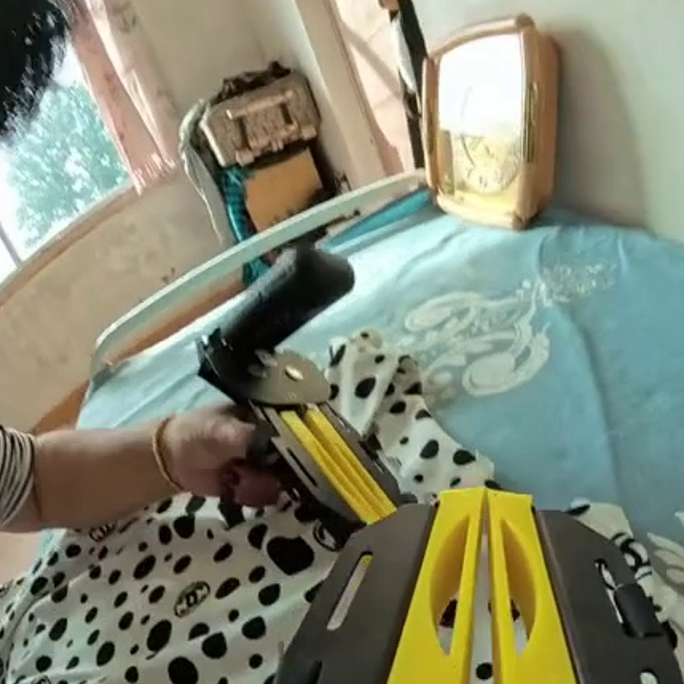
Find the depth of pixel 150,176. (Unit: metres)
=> 2.491 metres
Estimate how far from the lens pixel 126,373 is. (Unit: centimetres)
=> 85.2 centimetres
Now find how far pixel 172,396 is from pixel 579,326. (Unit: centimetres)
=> 53.3 centimetres
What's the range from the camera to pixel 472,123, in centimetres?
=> 72.2 centimetres
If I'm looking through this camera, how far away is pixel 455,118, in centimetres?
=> 77.0 centimetres
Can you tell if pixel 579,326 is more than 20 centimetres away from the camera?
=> yes
